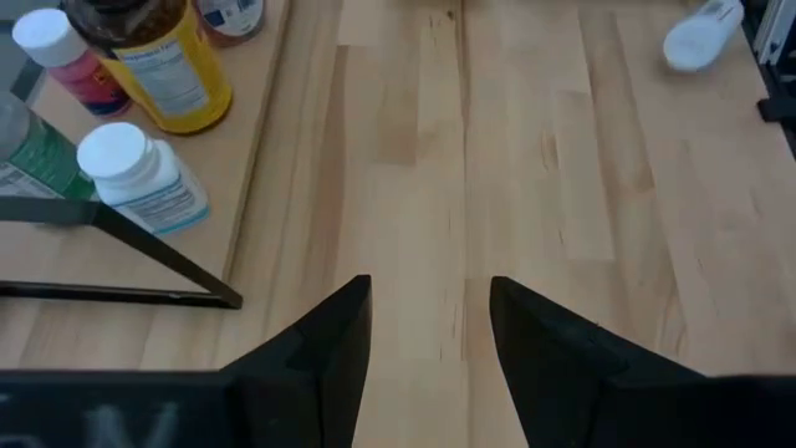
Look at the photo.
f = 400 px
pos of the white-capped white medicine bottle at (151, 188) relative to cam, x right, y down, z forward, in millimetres (-159, -25, 254)
